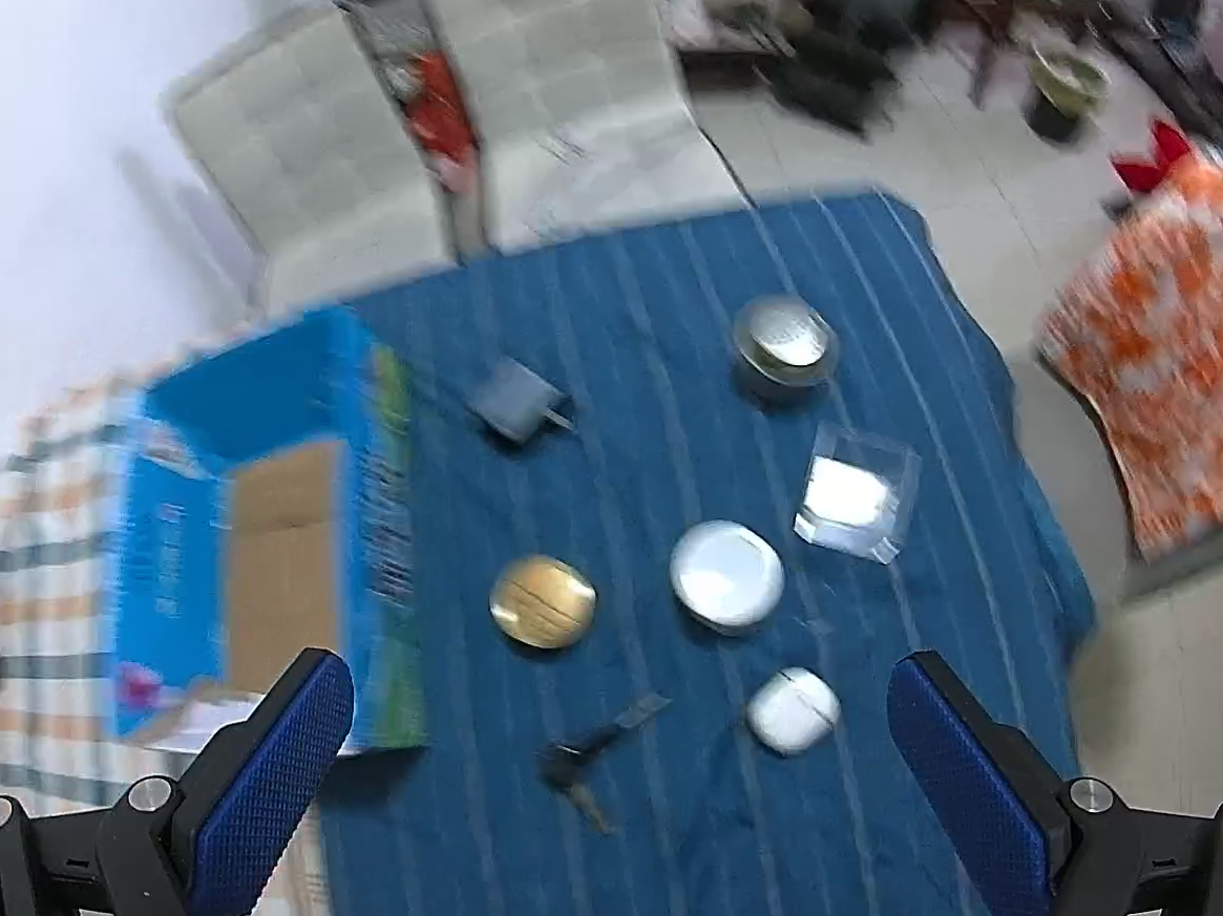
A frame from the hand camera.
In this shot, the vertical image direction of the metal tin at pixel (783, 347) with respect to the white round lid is up.
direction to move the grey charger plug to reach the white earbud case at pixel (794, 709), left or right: right
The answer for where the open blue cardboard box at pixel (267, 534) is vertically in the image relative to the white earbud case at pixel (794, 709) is up.
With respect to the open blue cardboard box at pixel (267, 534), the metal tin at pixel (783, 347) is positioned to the right in the frame.
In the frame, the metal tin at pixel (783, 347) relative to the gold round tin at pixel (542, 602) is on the right.
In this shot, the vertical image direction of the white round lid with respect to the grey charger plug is down.
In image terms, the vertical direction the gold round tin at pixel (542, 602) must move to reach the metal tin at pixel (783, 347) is up.
